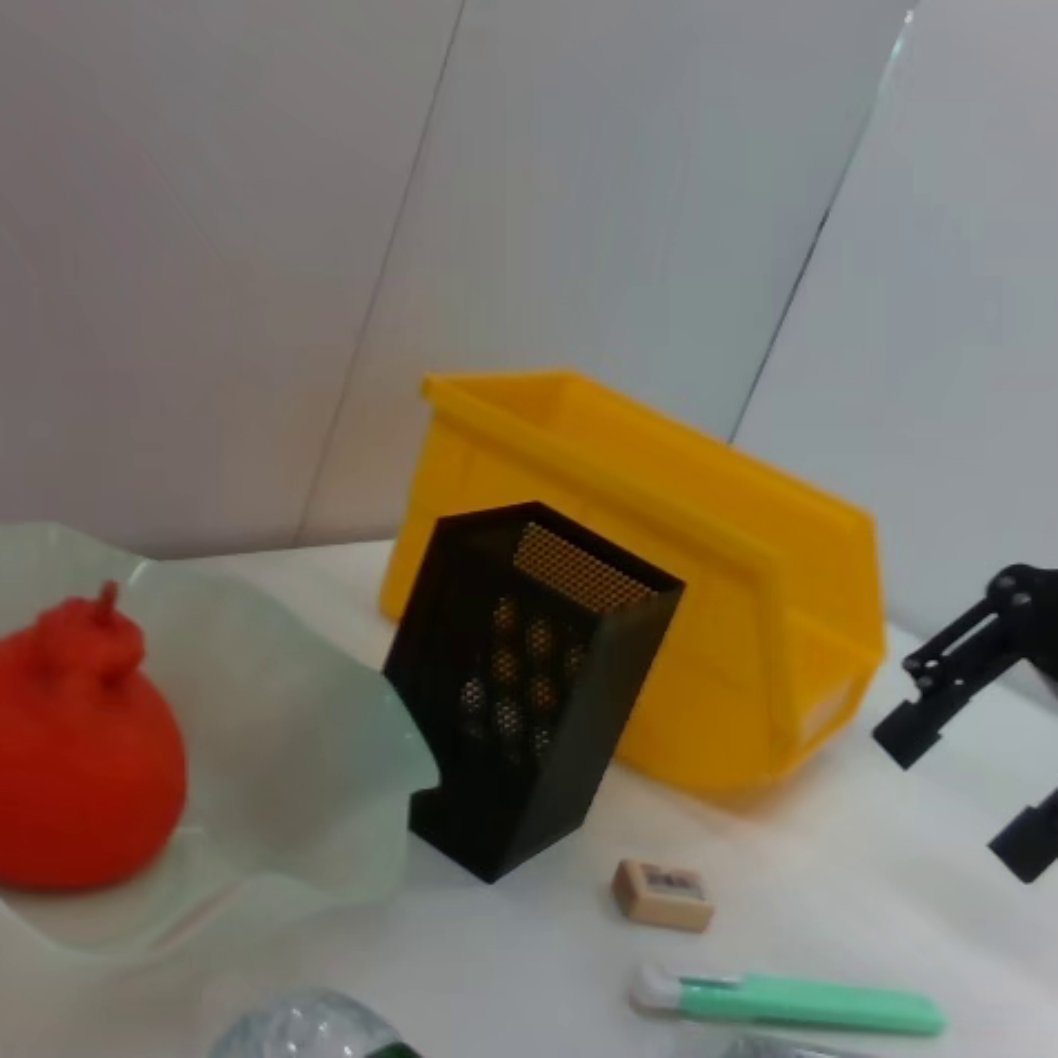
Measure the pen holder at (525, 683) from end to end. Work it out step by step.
Real size ~ 13.3 cm
Endpoints: (434, 847), (575, 521)
Size in the image = sqrt((575 - 434)**2 + (847 - 521)**2) = 355 px
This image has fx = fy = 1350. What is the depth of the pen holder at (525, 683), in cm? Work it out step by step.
Distance from the camera = focal length * real size / size in the image = 1350 * 13.3 / 355 = 50.6 cm
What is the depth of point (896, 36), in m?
0.897
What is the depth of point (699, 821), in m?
0.572
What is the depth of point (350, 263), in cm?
64.2
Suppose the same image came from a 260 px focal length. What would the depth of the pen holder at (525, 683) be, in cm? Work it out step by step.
Distance from the camera = focal length * real size / size in the image = 260 * 13.3 / 355 = 9.7 cm
